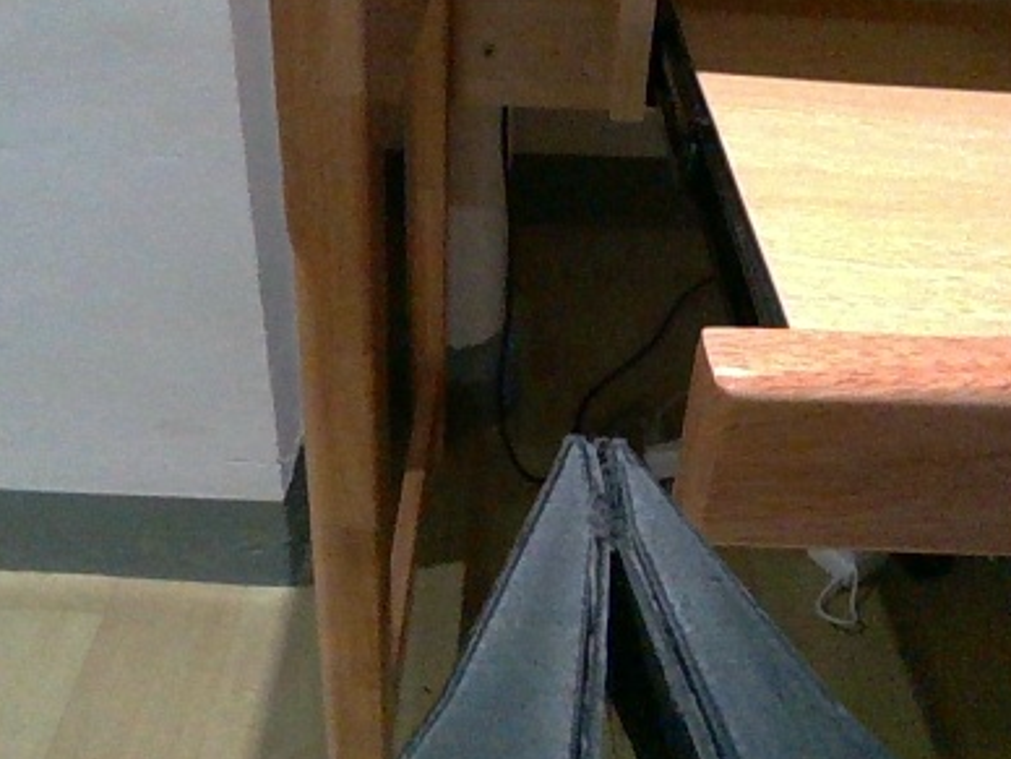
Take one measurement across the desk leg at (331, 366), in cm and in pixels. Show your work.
Actual size ~ 3.8 cm
Endpoints: (302, 368), (383, 363)
Size in pixels = sqrt((383 - 302)**2 + (368 - 363)**2) = 81 px
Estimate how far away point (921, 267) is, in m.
0.268
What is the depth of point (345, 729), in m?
0.630
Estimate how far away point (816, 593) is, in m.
0.987
